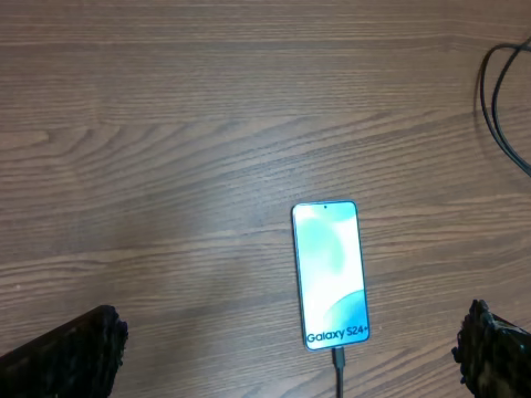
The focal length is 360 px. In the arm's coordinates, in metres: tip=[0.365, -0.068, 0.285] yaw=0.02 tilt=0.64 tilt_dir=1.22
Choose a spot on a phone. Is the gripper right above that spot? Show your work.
Phone: at (326, 238)
Where the gripper would land: (223, 267)
Offset right in the picture ≈ 0.111 m
Offset up in the picture ≈ 0.031 m
Picture right, in the arm's axes = (cos(yaw), sin(yaw)) = (cos(0.02), sin(0.02)) = (1.000, 0.020)
Picture up, in the arm's axes = (-sin(yaw), cos(yaw)) = (-0.020, 1.000)
Move = offset right × picture right + offset up × picture up = 0.111 × (1.000, 0.020) + 0.031 × (-0.020, 1.000) = (0.110, 0.033) m
Goal = tip + move = (0.365, -0.068) + (0.110, 0.033) = (0.475, -0.035) m
Length of the move = √(0.110² + 0.033²) = 0.115 m
Lined up (within 0.02 m)? 0.115 ≥ 0.02, so no
